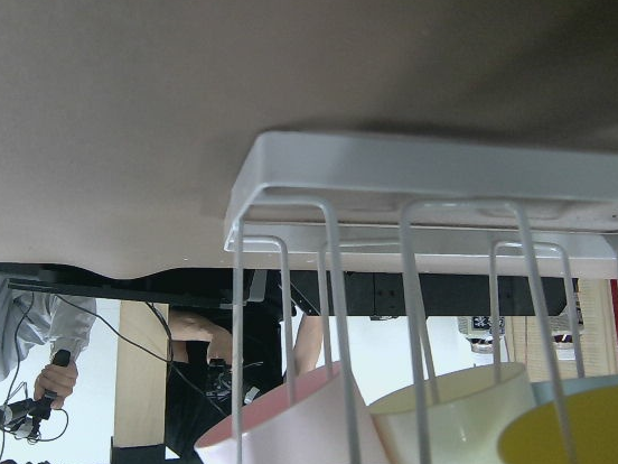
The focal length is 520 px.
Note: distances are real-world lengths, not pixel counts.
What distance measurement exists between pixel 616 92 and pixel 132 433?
3.532ft

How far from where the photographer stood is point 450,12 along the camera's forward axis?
8.1 centimetres

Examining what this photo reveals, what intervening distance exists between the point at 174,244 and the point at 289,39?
26.1cm

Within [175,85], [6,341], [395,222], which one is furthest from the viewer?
[6,341]

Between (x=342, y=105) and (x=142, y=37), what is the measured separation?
4.7 cm

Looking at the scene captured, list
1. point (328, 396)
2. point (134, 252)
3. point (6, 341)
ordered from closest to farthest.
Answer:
1. point (328, 396)
2. point (134, 252)
3. point (6, 341)

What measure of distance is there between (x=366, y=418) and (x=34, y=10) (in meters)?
0.194

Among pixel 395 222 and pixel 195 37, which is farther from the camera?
pixel 395 222

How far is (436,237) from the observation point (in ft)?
0.869

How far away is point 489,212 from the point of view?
224 millimetres

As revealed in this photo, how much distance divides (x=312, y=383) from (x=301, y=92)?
0.168 m

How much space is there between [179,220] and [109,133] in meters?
0.120

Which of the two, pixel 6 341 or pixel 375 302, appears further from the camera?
pixel 6 341

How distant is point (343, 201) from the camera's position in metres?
0.189

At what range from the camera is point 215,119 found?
0.123 meters

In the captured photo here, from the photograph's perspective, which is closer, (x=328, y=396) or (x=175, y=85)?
(x=175, y=85)

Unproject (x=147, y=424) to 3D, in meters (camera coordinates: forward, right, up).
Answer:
(1.024, -0.319, -0.379)

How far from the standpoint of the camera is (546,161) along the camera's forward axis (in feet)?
0.472

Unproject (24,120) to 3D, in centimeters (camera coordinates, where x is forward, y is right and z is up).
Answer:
(12.2, -6.9, 2.7)

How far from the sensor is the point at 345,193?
169 mm

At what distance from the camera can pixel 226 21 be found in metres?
0.082

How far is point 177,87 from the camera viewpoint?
4.16 inches

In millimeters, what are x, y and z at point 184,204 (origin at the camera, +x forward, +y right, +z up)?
(216, -52, 11)
